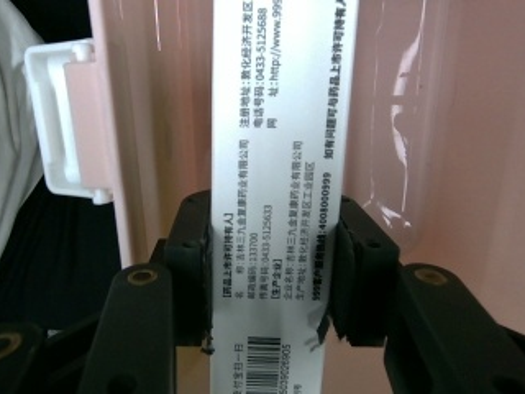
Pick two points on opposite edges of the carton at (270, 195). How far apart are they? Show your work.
True size ~ 2.9 cm
Edges: (212, 195), (340, 197)
Size in the image = sqrt((340 - 212)**2 + (197 - 195)**2) = 128 px
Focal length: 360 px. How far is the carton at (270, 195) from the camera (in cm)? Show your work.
Depth = focal length * true size / size in the image = 360 * 2.9 / 128 = 8.2 cm
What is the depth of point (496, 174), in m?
0.163
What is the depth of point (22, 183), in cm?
28.9
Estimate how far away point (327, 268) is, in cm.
8.5
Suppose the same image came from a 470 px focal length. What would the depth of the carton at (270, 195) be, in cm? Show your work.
Depth = focal length * true size / size in the image = 470 * 2.9 / 128 = 10.6 cm
